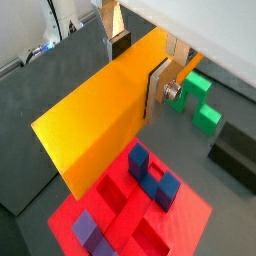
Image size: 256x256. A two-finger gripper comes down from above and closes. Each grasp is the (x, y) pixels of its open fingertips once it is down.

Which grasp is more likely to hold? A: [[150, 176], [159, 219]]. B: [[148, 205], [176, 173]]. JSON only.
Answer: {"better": "B", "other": "slips"}

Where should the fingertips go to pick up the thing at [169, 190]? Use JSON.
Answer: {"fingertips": [[155, 181], [178, 204]]}

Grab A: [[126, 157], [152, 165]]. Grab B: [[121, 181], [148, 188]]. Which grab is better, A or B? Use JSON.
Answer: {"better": "A", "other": "slips"}

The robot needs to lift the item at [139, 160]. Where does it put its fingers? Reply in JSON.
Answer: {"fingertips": [[128, 181], [150, 150]]}

